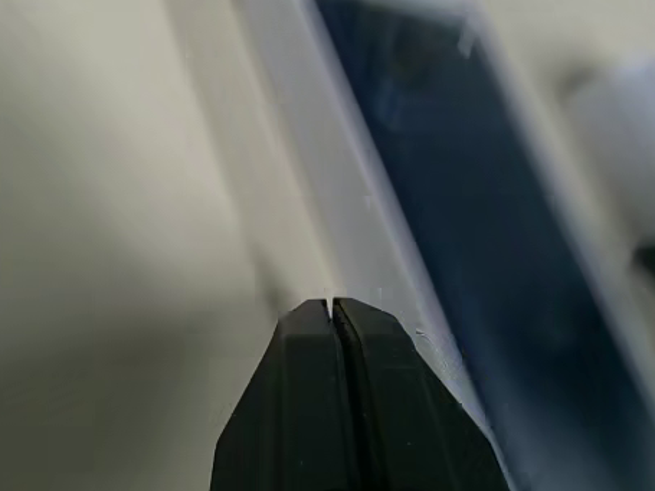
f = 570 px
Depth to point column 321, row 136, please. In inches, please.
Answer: Its depth is about 5.1 inches.
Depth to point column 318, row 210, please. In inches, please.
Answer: Its depth is about 5.0 inches.
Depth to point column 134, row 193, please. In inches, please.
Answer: Its depth is about 4.2 inches.
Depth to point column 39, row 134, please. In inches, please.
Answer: Its depth is about 3.9 inches.
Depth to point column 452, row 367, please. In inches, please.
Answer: Its depth is about 4.8 inches.
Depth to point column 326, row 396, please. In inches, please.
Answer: Its depth is about 2.6 inches.
